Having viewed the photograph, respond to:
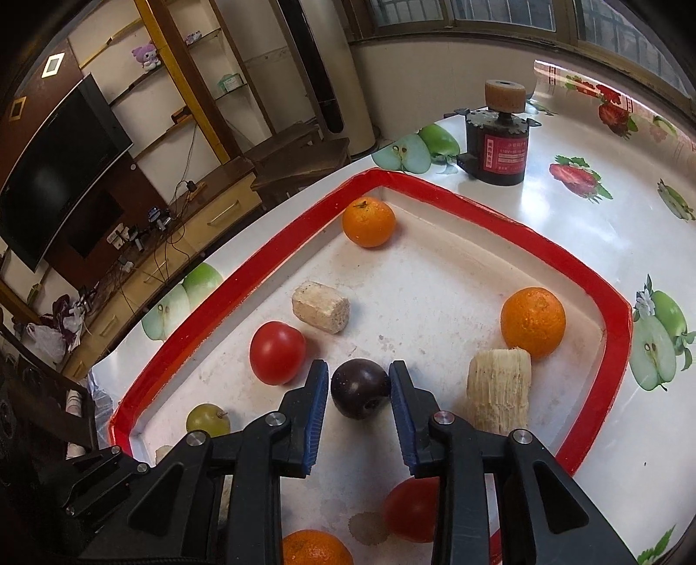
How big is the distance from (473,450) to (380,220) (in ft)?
0.448

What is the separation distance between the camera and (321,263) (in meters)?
0.185

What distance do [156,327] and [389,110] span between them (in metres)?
1.971

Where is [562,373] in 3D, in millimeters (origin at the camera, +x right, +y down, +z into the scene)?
(108, 39, 105)

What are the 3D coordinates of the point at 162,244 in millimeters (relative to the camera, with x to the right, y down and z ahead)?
(-1125, -323, 1241)

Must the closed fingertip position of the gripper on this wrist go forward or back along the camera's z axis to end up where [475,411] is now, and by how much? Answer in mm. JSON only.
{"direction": "back", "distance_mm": 34}

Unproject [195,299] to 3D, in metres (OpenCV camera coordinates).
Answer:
(-0.128, 0.000, 0.187)

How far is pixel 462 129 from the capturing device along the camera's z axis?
8.82 inches

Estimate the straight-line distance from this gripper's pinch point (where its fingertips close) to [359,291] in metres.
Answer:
0.054

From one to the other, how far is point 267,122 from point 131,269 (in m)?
1.289

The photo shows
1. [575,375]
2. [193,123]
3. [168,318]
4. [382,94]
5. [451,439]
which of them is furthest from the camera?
[382,94]

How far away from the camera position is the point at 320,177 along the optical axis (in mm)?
862

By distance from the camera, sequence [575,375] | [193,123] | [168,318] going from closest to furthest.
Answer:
[575,375], [168,318], [193,123]

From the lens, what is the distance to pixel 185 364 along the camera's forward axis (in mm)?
160

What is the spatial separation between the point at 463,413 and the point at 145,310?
1.967 m

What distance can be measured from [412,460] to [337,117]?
1859 millimetres

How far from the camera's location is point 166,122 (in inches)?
44.21

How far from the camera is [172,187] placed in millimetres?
1438

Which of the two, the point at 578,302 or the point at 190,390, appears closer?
the point at 578,302

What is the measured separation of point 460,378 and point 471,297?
0.047 meters

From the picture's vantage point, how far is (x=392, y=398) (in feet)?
0.358

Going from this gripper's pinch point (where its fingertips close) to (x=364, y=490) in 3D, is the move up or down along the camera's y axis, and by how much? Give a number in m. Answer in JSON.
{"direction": "down", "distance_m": 0.053}

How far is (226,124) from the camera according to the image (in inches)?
52.50

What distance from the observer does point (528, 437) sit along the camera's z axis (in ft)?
0.202

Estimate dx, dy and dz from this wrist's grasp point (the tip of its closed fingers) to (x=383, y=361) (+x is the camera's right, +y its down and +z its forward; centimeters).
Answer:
(1.3, -0.4, 0.7)

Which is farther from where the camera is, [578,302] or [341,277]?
[341,277]

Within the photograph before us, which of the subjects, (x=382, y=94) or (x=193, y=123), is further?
(x=382, y=94)
